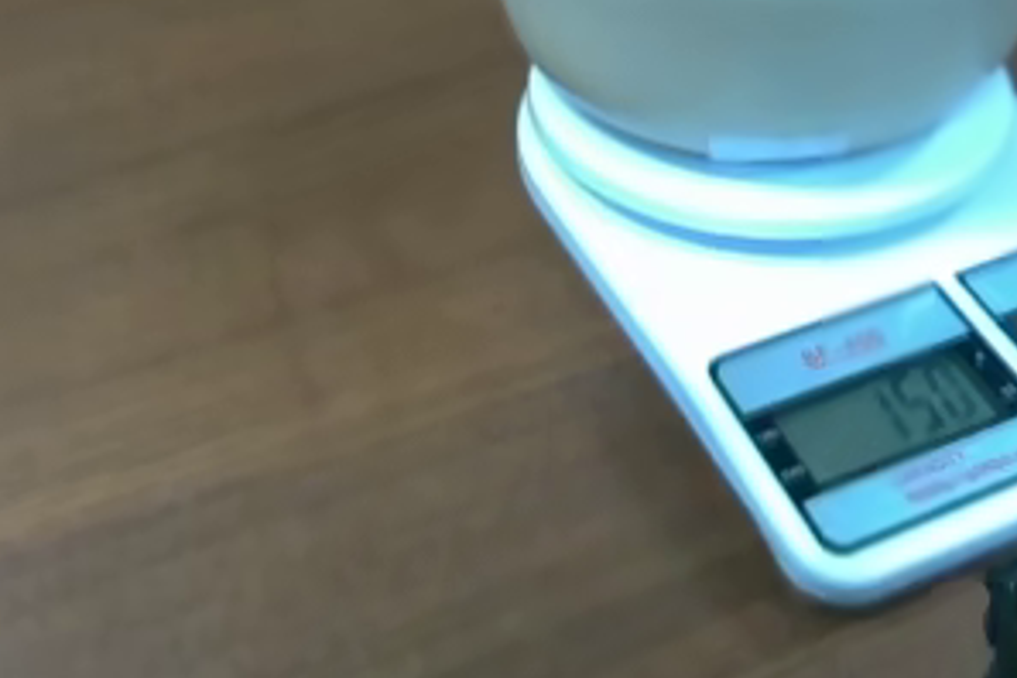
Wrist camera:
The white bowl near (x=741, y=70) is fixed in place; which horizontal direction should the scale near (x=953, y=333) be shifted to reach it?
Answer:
Left.
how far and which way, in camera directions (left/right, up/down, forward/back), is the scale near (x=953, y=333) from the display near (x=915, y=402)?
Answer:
14 mm to the right, then 15 mm up, then 13 mm forward.
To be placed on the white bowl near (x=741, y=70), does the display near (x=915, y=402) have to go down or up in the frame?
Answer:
Up.
